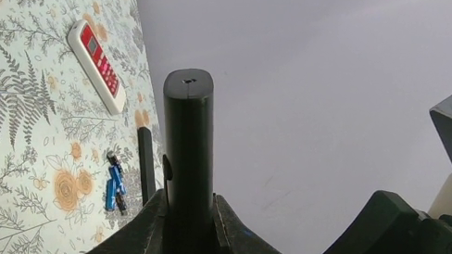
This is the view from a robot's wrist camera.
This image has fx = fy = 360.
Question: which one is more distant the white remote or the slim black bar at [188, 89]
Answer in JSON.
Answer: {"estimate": "white remote"}

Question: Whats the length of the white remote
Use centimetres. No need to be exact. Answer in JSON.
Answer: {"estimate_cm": 13}

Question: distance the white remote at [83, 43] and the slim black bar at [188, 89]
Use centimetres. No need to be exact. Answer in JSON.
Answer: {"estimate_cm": 42}

